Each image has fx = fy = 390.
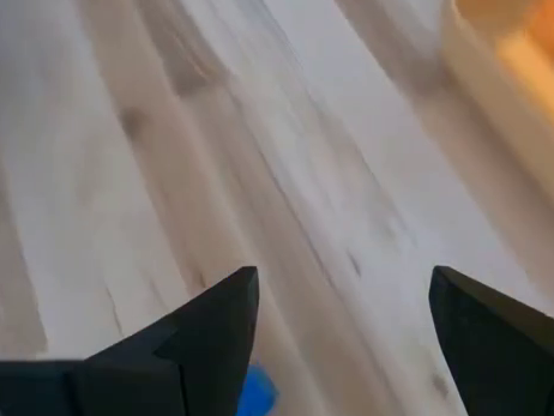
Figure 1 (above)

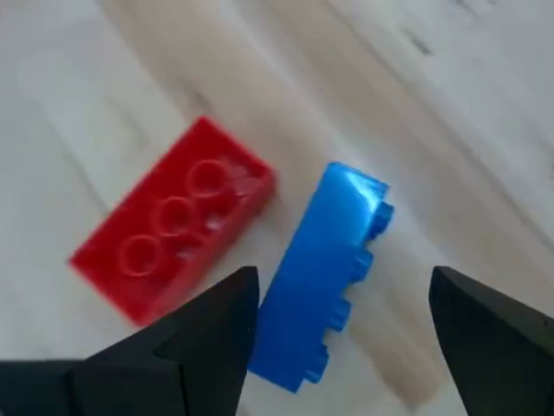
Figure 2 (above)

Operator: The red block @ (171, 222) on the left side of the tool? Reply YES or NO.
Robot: YES
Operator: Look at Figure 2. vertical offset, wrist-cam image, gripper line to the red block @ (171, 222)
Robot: 0.5 in up
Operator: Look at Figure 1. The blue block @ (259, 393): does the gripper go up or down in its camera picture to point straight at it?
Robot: Down
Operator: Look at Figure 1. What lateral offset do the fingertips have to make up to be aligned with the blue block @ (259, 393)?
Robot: 1.3 in to the left
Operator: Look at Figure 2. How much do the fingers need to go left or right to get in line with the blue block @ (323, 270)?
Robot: 0.3 in to the left
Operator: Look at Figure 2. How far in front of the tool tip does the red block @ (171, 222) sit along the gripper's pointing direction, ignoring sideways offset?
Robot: 0.7 in
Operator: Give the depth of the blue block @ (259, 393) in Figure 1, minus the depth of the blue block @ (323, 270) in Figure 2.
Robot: 2.9 in
